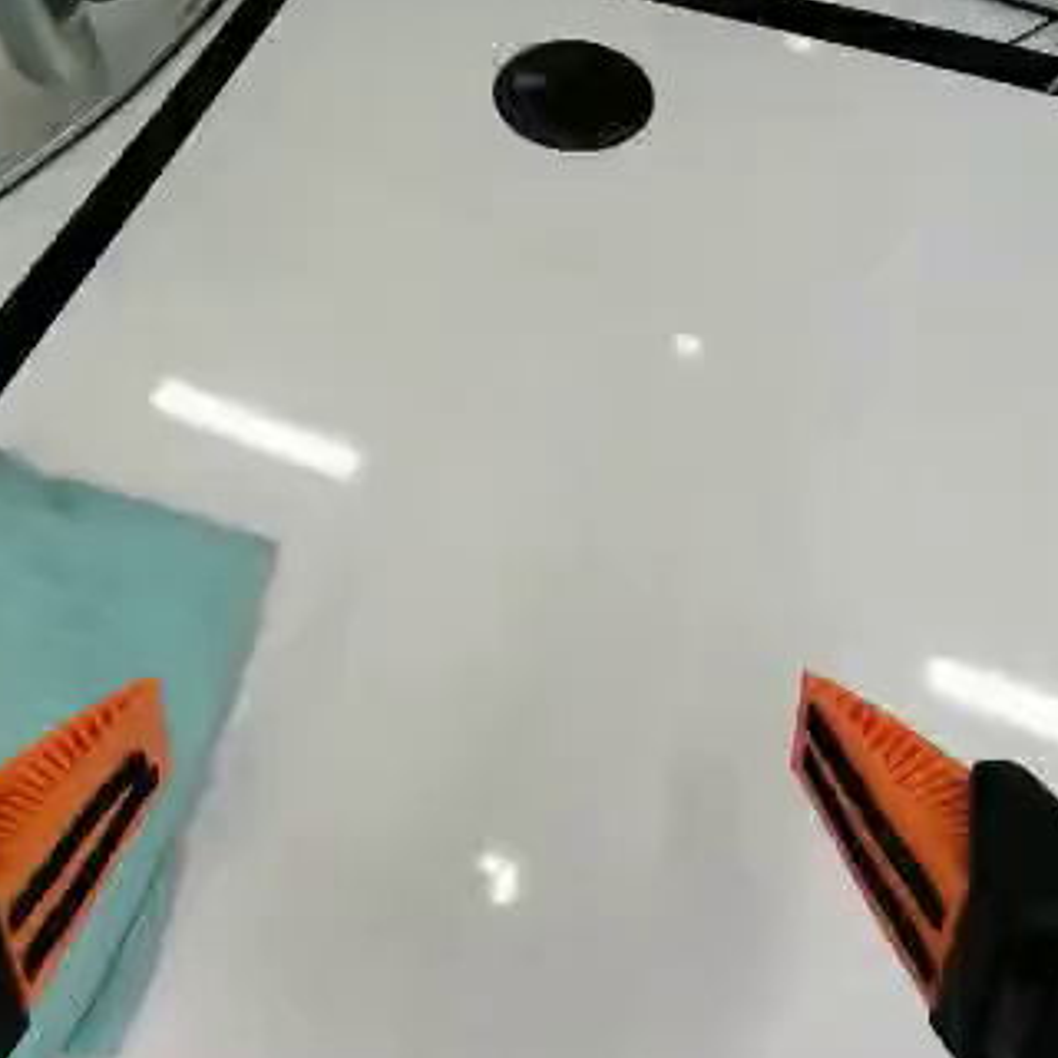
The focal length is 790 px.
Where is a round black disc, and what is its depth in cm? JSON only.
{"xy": [567, 94], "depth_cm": 42.8}
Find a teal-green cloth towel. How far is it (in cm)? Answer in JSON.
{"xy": [1, 593], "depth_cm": 27.8}
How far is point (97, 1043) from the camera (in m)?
0.237
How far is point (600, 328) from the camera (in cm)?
36.2
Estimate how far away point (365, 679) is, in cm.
29.1
